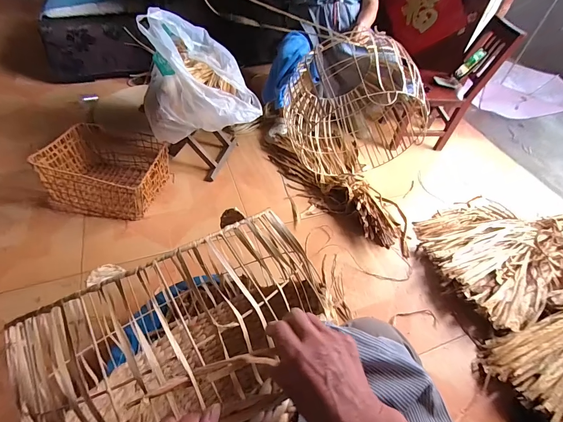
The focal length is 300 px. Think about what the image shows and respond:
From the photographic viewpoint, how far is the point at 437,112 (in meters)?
1.648

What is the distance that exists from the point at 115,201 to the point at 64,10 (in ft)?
3.834

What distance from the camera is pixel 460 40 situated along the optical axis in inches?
59.18

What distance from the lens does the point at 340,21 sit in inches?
51.86

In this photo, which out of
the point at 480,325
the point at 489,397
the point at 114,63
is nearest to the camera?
the point at 489,397

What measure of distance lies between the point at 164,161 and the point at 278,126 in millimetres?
576

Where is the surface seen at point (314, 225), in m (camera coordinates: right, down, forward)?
(0.133, 0.057, 1.200)

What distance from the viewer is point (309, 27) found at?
1.353 m

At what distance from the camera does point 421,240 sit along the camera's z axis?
1.164 m

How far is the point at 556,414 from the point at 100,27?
2.311m

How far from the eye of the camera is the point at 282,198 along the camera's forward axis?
1.298 m

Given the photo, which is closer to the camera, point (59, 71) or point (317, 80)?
point (317, 80)

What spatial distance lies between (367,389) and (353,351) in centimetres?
3.9

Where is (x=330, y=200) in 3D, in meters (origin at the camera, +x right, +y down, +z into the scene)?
(0.205, -0.046, 1.264)

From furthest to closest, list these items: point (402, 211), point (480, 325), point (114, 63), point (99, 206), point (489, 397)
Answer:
point (114, 63) > point (402, 211) > point (99, 206) > point (480, 325) > point (489, 397)

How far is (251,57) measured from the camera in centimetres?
181.2

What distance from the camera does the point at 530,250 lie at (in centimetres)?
107.9

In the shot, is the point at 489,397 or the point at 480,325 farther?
the point at 480,325

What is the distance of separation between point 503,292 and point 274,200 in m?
0.879

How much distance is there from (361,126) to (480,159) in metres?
0.615

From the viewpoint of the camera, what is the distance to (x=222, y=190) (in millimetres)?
1285

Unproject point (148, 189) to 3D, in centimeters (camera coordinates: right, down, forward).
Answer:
(-49.8, -8.1, 112.8)

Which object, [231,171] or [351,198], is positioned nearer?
[351,198]
